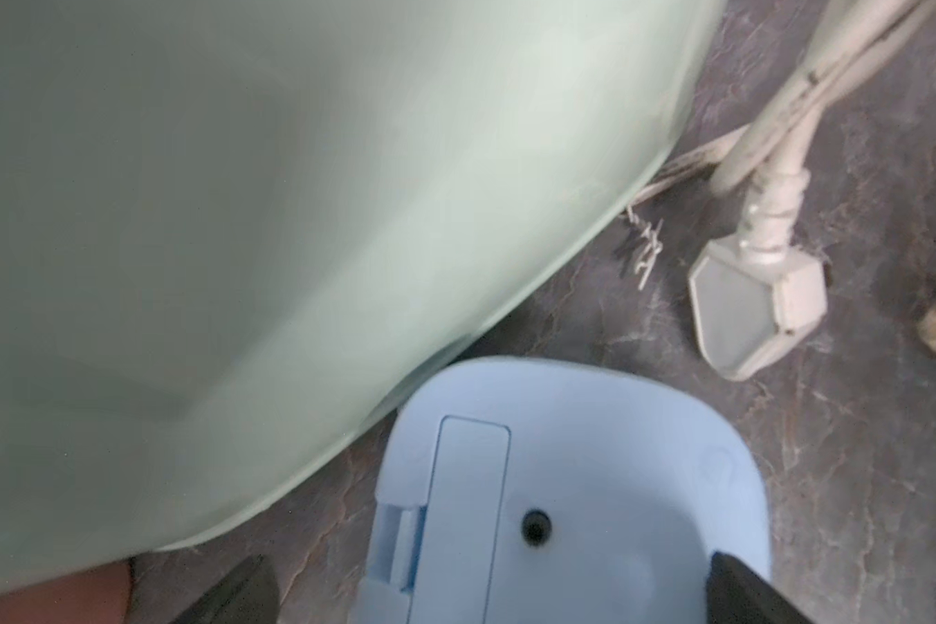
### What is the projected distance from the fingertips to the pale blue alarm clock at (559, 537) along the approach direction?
0.007 metres.

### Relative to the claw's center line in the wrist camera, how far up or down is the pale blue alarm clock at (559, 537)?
0.001 metres up.

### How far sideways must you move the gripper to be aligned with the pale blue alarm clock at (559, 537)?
0.015 metres right.

